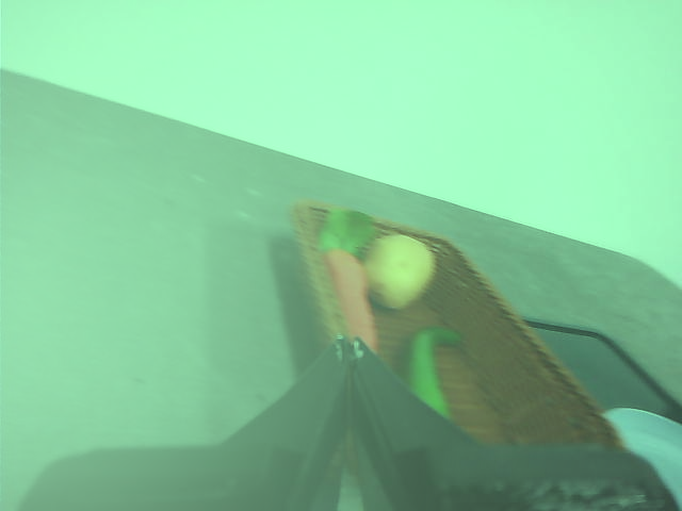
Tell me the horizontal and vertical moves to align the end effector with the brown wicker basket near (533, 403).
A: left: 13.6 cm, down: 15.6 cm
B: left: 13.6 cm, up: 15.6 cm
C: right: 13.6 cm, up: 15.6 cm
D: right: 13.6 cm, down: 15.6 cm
D
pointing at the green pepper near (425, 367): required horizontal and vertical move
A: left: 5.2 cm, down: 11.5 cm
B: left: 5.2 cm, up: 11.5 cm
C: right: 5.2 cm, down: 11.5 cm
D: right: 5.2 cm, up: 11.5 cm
C
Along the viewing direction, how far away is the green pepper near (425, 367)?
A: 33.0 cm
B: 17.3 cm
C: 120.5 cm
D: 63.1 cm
A
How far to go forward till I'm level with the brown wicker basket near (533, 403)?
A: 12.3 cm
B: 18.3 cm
B
